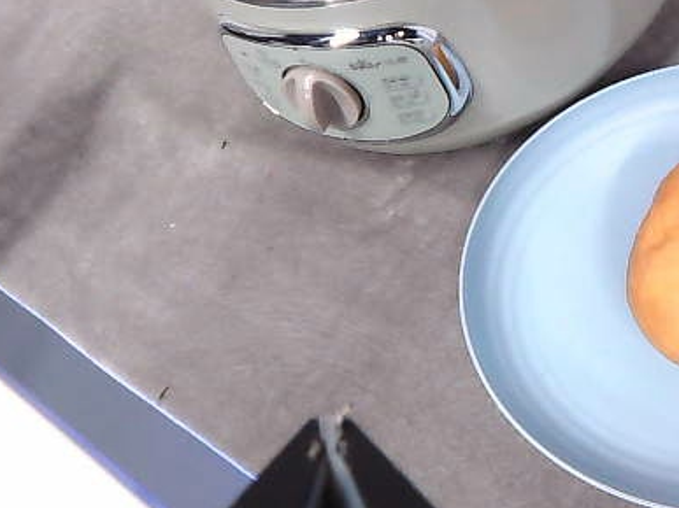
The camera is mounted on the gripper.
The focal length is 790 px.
**Question:** I need to know which of point (334,121) and point (6,176) is farther from the camera.
**Answer:** Point (6,176).

**Question:** How far would I have to move to get from the plate at (544,344) to the steamer at (457,27) in a straight line?
**Answer:** Just about 145 mm.

**Question:** the depth at the steamer at (457,27)?
**Answer:** 327 mm, roughly.

**Question:** Tell me which of point (134,27) and the plate at (544,344) is more distant from the lens.
**Answer:** Point (134,27), by depth.

**Question:** Please give distance of point (334,121) from point (493,468).
**Answer:** Just about 175 mm.

